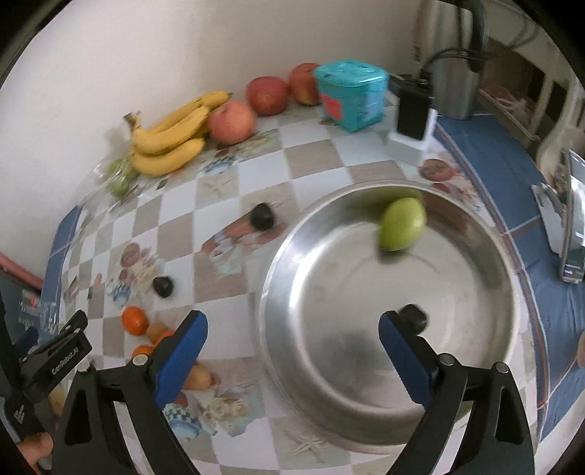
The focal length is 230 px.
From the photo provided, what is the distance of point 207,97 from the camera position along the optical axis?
0.294 meters

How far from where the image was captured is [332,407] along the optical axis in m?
0.148

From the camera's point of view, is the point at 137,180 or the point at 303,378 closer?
the point at 303,378

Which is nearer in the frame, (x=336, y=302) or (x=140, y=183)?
(x=336, y=302)

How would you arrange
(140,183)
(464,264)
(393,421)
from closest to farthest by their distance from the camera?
1. (393,421)
2. (464,264)
3. (140,183)

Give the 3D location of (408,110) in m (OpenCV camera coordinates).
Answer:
(0.126, -0.151, 0.180)

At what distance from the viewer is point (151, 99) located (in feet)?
1.021

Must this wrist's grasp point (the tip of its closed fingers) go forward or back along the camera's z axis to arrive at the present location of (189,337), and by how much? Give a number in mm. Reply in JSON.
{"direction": "back", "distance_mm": 40}

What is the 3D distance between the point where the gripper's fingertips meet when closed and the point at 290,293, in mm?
67

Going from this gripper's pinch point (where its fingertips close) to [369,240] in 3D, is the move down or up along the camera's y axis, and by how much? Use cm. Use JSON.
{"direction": "up", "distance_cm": 4.7}

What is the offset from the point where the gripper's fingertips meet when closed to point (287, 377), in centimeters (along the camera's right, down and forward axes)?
(-0.4, 6.3, 2.7)

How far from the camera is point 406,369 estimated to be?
2.98 inches

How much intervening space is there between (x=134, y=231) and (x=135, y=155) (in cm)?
15.2

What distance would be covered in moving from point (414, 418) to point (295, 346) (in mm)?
125

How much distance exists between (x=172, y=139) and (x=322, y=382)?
0.383 meters

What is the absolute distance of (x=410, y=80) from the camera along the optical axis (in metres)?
0.163

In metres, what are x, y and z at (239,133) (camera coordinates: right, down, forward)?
(-0.076, -0.173, 0.291)

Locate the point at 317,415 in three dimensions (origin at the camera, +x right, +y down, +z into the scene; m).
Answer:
(0.020, 0.125, 0.136)

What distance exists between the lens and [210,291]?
0.225 m

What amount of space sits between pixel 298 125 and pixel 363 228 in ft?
0.662

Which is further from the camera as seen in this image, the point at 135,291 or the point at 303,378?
the point at 135,291

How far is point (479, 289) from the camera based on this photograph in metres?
0.156

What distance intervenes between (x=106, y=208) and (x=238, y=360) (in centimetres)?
44.6

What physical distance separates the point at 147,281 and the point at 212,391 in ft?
0.545

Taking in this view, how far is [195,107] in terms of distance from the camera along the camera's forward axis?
0.981 feet

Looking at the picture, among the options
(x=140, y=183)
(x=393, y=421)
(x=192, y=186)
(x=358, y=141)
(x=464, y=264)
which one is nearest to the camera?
(x=393, y=421)

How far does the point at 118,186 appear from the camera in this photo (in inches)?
13.20
